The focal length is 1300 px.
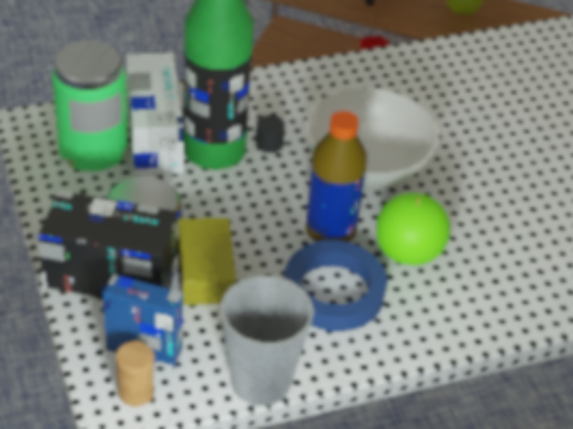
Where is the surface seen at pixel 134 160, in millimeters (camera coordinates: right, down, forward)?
(-175, -62, 1498)

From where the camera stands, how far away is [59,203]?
1.358 m

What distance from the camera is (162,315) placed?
1263mm

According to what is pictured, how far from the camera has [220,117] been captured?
4.839 feet

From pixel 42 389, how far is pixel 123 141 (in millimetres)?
943

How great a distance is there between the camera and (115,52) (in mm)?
1456

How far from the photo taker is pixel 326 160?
1377 millimetres

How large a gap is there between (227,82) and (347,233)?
21.4 centimetres

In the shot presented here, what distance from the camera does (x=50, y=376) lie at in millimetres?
2350

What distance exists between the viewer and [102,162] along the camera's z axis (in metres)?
1.501

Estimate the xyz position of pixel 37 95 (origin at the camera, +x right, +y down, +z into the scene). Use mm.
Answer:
(-557, -266, 2904)

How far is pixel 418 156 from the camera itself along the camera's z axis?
1540 mm

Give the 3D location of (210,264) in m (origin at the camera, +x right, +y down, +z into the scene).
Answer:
(-0.081, 0.052, 1.372)

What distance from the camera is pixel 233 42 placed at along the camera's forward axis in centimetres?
140.5
